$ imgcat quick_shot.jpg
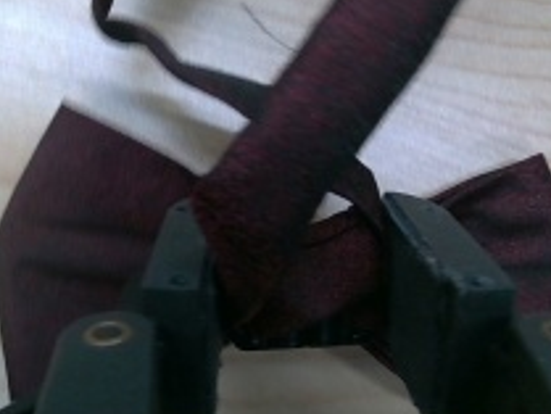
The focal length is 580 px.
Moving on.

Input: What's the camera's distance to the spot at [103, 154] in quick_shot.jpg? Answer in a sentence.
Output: In camera coordinates, the spot at [103, 154] in quick_shot.jpg has a depth of 3.9 inches.
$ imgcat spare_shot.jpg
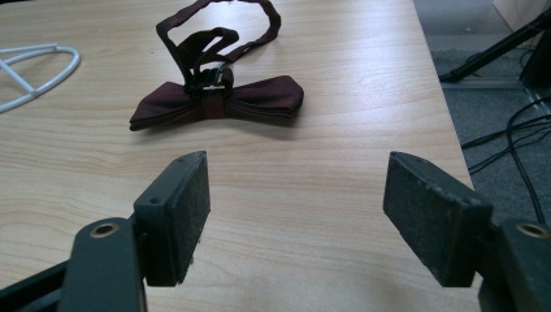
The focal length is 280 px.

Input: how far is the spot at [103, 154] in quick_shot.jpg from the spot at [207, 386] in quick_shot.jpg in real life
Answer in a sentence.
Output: The segment joining the spot at [207, 386] in quick_shot.jpg and the spot at [103, 154] in quick_shot.jpg has a length of 1.8 inches.
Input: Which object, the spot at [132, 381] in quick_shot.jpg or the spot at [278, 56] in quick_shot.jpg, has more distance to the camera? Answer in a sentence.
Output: Of the pair the spot at [132, 381] in quick_shot.jpg and the spot at [278, 56] in quick_shot.jpg, the one farther out is the spot at [278, 56] in quick_shot.jpg.
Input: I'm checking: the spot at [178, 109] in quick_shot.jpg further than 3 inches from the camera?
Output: yes
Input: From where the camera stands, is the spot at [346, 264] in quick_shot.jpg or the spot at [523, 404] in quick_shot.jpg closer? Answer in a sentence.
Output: Looking at the spot at [346, 264] in quick_shot.jpg and the spot at [523, 404] in quick_shot.jpg, the camera sits closer to the spot at [523, 404] in quick_shot.jpg.
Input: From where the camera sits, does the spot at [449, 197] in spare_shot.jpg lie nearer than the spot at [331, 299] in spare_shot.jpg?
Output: yes
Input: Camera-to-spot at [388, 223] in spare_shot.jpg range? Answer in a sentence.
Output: The distance from the camera to the spot at [388, 223] in spare_shot.jpg is 5.1 inches.
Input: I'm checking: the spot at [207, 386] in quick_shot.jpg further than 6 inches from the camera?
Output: no
